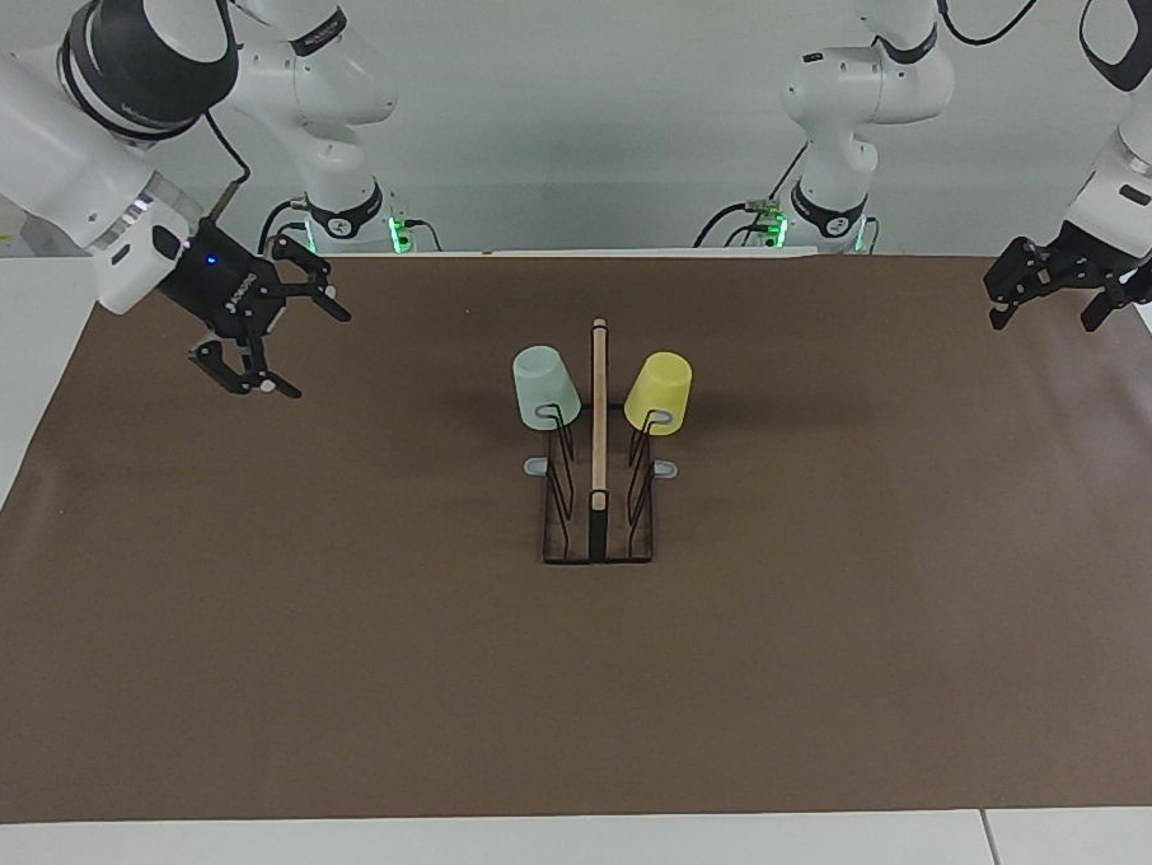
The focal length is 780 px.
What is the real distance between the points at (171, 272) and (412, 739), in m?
0.523
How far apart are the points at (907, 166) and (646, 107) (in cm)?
67.3
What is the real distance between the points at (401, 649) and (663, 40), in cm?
131.6
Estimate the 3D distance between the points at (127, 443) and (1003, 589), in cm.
111.8
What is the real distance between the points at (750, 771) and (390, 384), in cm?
66.9
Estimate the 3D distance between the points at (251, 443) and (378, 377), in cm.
18.8
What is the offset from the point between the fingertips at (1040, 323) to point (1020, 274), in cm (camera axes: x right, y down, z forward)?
-6.2, -3.6, -7.6
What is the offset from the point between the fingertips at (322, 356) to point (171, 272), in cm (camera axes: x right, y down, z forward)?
-5.6, -5.3, -17.5
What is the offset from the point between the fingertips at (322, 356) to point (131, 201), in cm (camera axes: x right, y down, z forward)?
-9.3, -11.1, -16.4
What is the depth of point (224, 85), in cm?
61.3
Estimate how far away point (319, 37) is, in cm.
103.6
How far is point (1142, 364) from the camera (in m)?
1.143
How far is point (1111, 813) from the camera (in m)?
0.793
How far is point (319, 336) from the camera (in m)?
1.139
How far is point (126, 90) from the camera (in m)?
0.579
